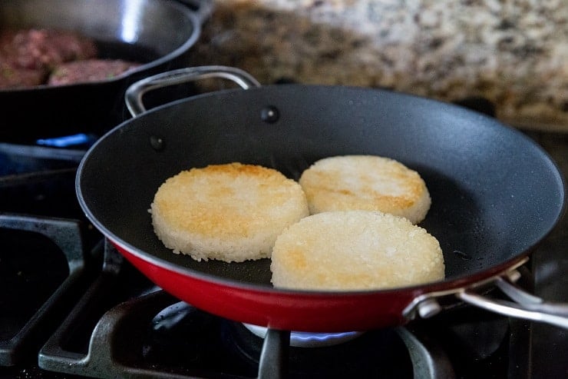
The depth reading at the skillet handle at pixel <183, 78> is 65.6 centimetres.
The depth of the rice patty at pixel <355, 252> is 55.5 centimetres.
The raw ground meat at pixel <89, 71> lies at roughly 76.7 centimetres from the camera.
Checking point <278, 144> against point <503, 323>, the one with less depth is point <503, 323>.
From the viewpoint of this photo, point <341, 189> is 64.4 centimetres away.
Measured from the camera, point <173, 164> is 66.8 centimetres away.
